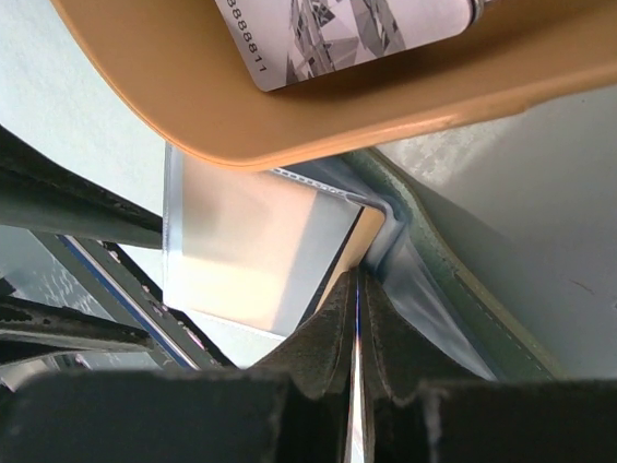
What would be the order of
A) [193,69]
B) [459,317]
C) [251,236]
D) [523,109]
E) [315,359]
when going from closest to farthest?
[523,109]
[315,359]
[193,69]
[459,317]
[251,236]

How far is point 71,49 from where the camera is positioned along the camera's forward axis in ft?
0.663

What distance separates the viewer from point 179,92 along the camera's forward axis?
0.098 metres

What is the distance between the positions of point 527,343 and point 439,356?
55 mm

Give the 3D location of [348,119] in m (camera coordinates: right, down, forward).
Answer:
(0.006, -0.017, 0.071)

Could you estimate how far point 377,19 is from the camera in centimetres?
6.8

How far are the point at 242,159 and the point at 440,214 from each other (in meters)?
0.059

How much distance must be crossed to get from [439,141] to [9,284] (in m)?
0.836

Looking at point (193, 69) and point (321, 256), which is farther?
point (321, 256)

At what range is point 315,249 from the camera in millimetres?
144

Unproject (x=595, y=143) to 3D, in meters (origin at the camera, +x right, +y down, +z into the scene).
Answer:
(0.053, -0.016, 0.081)

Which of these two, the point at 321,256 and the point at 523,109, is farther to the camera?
the point at 321,256

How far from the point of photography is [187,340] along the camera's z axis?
32.7cm

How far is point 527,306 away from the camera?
114 millimetres

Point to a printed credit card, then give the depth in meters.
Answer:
(355,9), 0.070 meters

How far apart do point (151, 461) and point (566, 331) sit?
0.357ft

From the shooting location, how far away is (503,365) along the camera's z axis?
13.0 cm

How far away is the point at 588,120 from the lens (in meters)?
0.080
